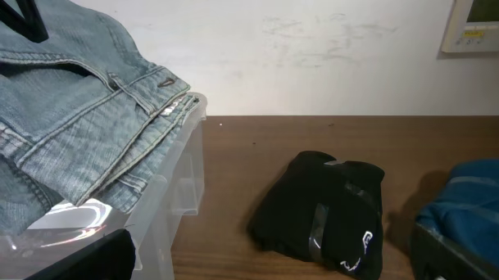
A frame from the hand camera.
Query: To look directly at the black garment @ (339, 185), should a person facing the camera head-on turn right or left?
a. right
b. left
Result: b
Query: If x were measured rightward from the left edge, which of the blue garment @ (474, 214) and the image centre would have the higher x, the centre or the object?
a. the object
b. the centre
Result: a
